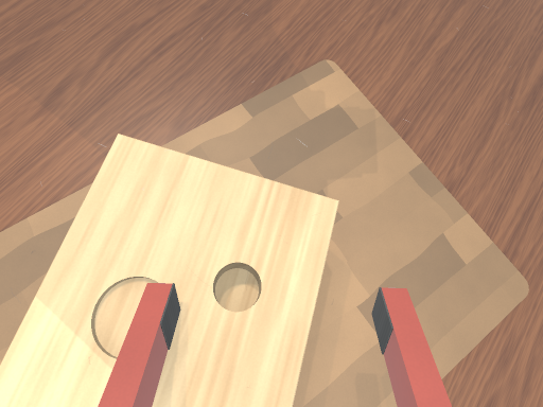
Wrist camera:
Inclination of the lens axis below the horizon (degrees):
70°
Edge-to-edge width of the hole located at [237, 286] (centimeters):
2.1cm
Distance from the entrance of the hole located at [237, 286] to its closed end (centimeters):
1.8cm
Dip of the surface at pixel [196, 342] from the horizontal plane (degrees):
0°
